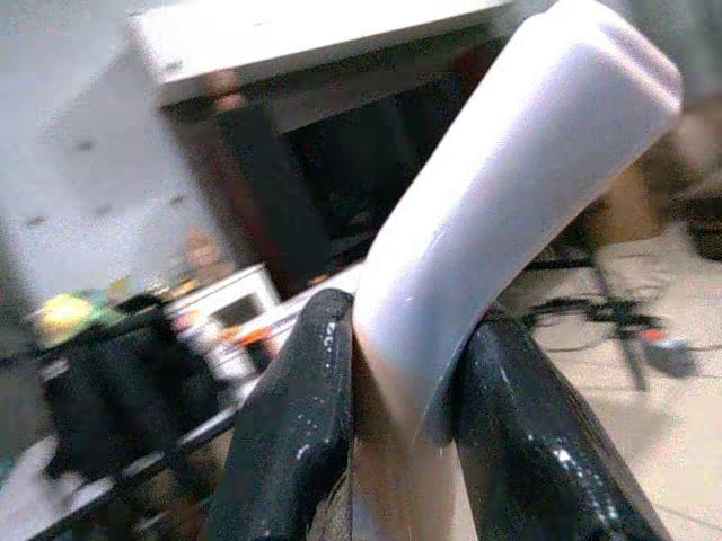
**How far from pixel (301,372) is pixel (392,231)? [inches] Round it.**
1 in

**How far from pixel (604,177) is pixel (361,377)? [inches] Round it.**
2 in

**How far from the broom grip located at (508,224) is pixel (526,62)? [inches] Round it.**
1 in

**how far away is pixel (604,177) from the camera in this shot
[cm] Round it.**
I'd say 7 cm.

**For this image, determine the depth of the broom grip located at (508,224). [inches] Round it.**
About 3 in from the camera.

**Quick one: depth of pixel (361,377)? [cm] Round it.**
I'd say 7 cm.

